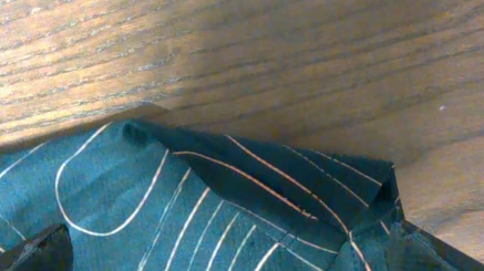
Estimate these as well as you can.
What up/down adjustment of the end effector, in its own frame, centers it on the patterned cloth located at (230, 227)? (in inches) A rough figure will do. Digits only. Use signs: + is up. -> -1
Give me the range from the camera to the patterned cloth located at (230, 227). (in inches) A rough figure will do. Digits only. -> 5
